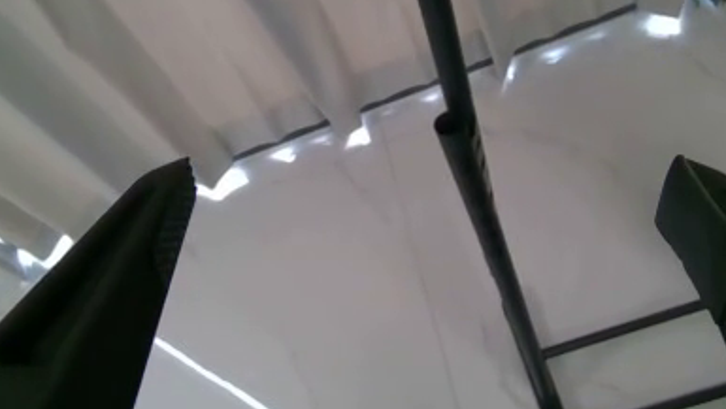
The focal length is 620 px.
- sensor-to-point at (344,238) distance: 1.36 m
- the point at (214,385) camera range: 1.26 m
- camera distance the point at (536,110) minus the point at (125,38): 0.19 m
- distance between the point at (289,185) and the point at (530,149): 0.56 m
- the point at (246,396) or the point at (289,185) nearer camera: The point at (246,396)
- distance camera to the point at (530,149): 1.33 m
